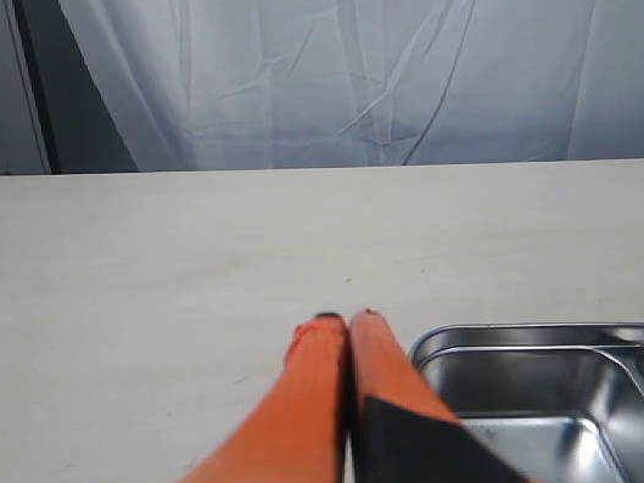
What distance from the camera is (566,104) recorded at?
76.3 cm

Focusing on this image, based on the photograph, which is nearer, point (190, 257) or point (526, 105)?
point (190, 257)

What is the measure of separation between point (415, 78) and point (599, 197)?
261 millimetres

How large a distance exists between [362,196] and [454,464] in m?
0.562

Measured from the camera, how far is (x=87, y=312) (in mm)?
461

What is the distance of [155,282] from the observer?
1.617 ft

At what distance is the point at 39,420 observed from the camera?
14.72 inches

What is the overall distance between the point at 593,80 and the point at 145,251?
1.916 ft

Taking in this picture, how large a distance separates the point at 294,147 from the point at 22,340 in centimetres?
42.3

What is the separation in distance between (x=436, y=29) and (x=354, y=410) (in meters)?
0.685

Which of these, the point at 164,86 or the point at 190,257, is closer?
the point at 190,257

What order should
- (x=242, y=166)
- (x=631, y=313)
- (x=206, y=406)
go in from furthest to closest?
1. (x=242, y=166)
2. (x=631, y=313)
3. (x=206, y=406)

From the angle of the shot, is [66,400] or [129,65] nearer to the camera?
[66,400]

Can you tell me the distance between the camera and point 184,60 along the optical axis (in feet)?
2.334

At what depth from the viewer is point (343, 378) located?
3.76 inches

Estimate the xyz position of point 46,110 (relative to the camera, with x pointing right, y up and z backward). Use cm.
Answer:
(-46.9, 22.5, -103.3)

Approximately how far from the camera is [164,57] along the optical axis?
2.340ft

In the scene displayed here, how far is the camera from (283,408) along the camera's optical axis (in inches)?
3.29

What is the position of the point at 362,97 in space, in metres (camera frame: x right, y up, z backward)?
(0.051, 0.182, -0.748)

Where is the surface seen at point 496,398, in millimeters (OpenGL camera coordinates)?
(104, -93, -363)

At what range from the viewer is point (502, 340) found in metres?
0.347

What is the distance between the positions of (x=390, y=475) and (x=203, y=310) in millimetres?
407

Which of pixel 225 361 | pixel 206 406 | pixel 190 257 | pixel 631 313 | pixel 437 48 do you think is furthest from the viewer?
pixel 437 48
